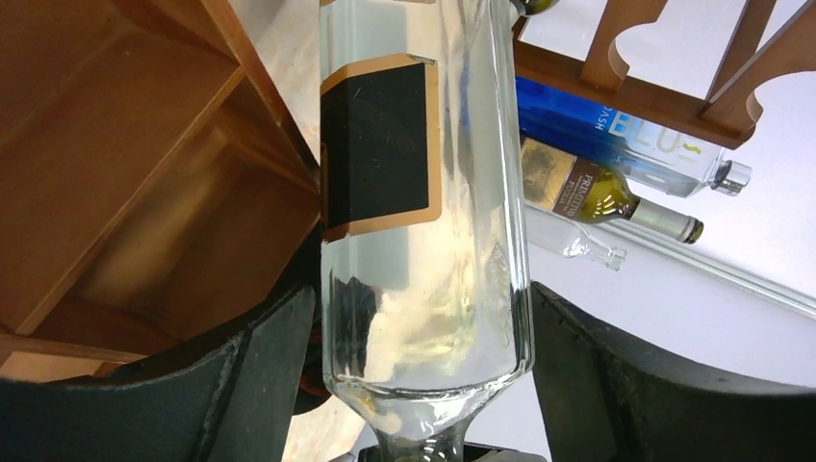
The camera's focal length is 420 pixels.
Query: What's the horizontal offset of the labelled bottle near (576, 188) from the tool tip in this view? Roughly is fine. Use a full sentence.
Result: I need to move sideways to line up with the labelled bottle near (576, 188), and the move is 17 cm to the right.
Query: Would the hand remain short of the labelled bottle near (576, 188) following a 10 cm forward move along its axis?
Result: yes
